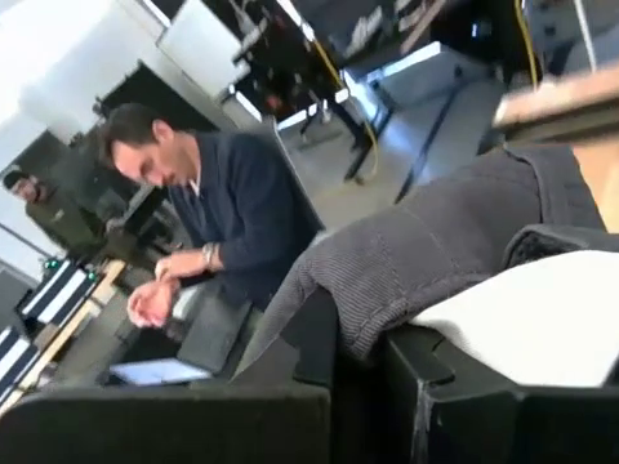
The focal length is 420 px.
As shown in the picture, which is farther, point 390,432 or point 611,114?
point 611,114

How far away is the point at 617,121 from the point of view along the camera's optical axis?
58.4cm

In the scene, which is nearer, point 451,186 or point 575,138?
point 451,186

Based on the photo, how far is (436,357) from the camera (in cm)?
6.7

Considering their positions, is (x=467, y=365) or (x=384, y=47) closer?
(x=467, y=365)

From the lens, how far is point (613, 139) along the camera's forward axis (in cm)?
58.4

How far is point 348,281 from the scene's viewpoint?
9.1 cm

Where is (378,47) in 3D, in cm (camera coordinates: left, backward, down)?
(-35.9, -217.7, -96.2)

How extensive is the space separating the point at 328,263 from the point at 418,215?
0.030 metres

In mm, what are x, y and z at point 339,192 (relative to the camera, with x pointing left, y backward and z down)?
(-241, -3341, -312)

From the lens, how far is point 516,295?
0.083 meters

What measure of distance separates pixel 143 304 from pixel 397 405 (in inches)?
56.57

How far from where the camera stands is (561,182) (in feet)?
0.393

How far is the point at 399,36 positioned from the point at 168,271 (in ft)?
5.124

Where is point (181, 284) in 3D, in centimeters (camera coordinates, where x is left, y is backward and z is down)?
(44.6, -144.9, 18.2)

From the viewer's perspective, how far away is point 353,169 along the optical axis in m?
3.441

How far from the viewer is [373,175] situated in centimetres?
311.1

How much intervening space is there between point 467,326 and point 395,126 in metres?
3.510

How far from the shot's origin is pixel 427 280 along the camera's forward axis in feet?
0.297

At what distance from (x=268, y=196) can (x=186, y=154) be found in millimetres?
301

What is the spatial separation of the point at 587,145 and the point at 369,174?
2.589 meters

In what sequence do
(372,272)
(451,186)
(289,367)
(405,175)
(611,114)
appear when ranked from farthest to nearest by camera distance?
(405,175)
(611,114)
(451,186)
(372,272)
(289,367)

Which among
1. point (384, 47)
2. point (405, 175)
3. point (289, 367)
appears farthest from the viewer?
point (405, 175)
